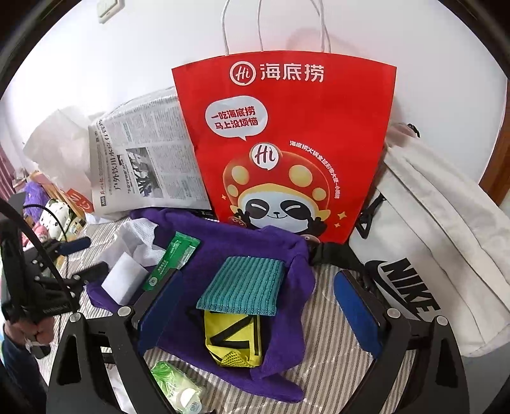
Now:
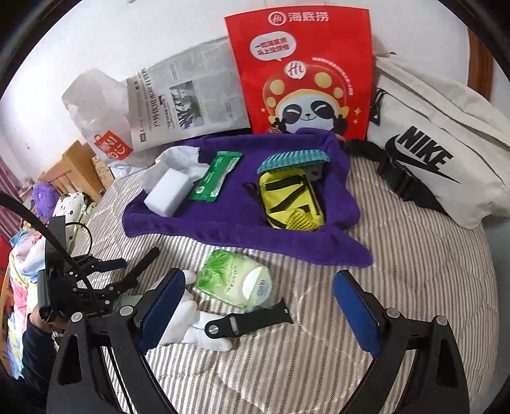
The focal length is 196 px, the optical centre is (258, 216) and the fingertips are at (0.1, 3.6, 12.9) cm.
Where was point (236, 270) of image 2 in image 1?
[176, 384]
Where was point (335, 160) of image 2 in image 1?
[295, 285]
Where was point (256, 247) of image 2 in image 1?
[196, 365]
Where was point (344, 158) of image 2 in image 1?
[308, 278]
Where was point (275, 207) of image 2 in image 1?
[216, 336]
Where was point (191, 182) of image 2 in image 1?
[145, 269]
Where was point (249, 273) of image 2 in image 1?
[186, 388]
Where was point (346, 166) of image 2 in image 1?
[307, 290]
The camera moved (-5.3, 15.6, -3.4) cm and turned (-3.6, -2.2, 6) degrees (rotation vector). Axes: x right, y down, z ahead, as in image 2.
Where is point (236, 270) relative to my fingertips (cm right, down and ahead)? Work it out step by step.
Same point in image 1: (176, 384)
Lens distortion: too large to triangulate
Depth by eye: about 21.6 cm
Right of the camera: about -2.5 cm
Down from the camera: about 6.1 cm
From the fingertips = (right, down, depth) - fingertips = (-2.5, 6.1, 21.6) - (0.1, 3.6, 12.9) = (-2.6, 2.5, 8.7) cm
Would closing now pinch that exact spot? no
